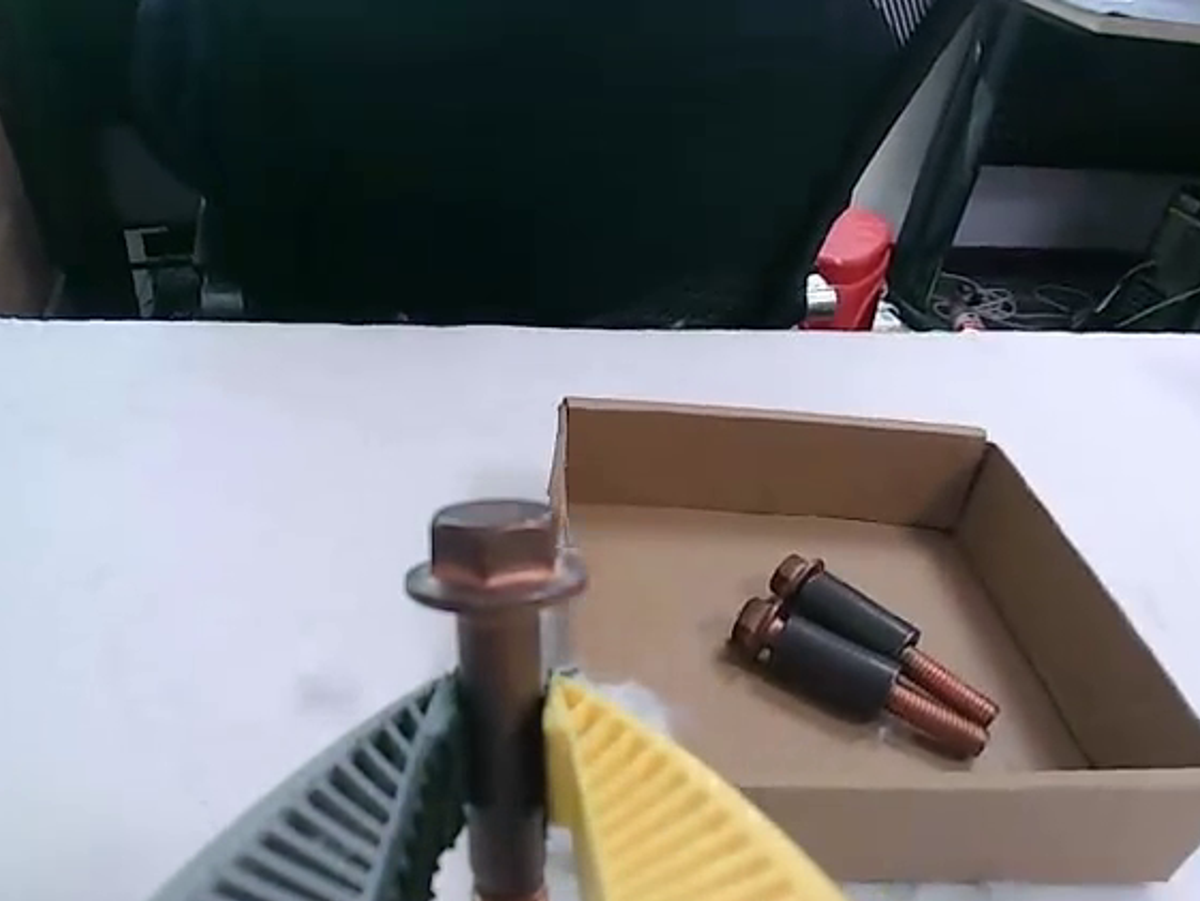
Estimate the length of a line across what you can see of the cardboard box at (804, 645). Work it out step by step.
Real size ~ 15.8 cm
Endpoints: (574, 629), (1161, 670)
Apparent size = sqrt((1161 - 574)**2 + (670 - 629)**2) = 588 px
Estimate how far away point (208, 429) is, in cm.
36.9
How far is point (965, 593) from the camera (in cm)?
32.5
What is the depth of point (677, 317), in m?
0.70
